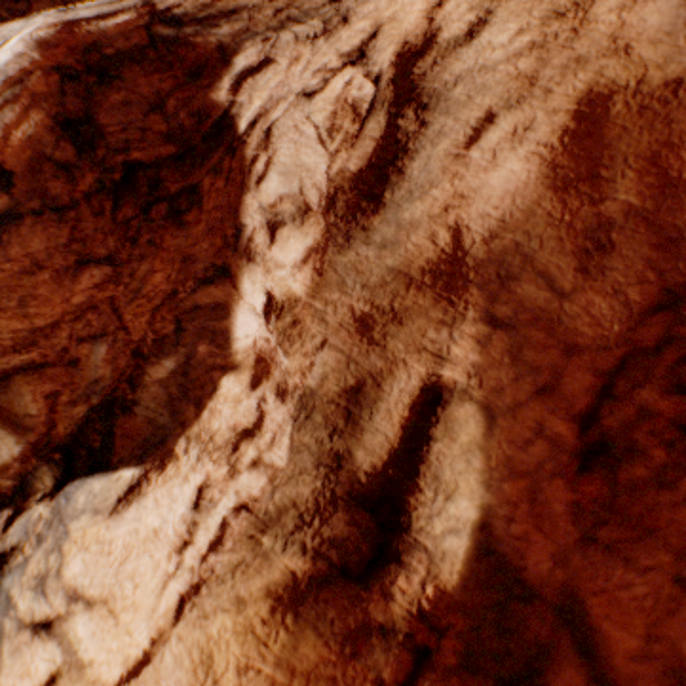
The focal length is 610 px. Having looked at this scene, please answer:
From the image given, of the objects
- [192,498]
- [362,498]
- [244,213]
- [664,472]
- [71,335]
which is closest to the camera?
[664,472]

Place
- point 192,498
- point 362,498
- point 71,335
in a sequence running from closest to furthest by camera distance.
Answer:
1. point 362,498
2. point 192,498
3. point 71,335

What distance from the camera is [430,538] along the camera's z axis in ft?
15.7

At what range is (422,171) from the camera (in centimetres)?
532

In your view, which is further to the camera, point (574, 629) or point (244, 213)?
point (244, 213)

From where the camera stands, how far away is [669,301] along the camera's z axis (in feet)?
14.5

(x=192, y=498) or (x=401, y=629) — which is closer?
(x=401, y=629)

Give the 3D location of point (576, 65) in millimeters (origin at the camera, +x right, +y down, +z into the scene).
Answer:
(1937, -2293, 4790)

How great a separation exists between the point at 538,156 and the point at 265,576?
13.1 feet

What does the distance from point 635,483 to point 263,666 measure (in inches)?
121

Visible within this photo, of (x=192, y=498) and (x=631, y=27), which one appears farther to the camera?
(x=192, y=498)

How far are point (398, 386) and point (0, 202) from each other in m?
5.21

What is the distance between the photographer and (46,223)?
7280mm

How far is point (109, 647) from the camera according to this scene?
16.6 feet

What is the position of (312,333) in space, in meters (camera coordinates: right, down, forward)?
(-0.26, -0.09, 5.69)

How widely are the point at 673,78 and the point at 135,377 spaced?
5.94 meters

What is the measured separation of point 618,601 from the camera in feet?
14.6

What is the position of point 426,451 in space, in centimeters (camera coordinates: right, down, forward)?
(71, 89, 501)

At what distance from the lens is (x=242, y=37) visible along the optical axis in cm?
740

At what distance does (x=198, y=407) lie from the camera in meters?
6.46

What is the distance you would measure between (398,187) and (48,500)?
494 centimetres

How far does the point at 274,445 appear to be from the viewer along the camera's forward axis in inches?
223

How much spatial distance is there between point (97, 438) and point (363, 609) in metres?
3.82
